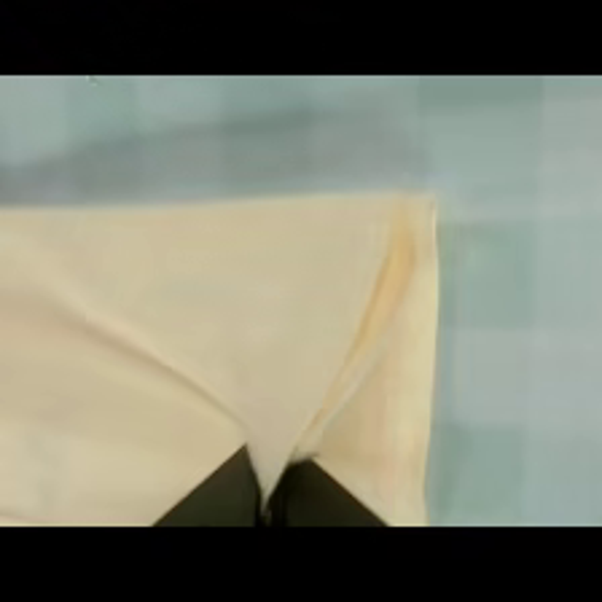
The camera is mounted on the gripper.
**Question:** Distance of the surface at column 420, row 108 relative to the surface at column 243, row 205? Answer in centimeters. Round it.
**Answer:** roughly 8 cm

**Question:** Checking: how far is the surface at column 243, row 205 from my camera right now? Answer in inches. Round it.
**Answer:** I'd estimate 10 in.

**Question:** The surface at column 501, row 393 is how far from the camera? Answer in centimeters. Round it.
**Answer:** The depth is 24 cm.

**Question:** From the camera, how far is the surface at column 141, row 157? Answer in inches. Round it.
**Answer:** Roughly 11 in.

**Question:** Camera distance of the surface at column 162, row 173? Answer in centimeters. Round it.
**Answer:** Roughly 27 cm from the viewpoint.

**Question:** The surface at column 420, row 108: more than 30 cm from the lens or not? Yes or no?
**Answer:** No.

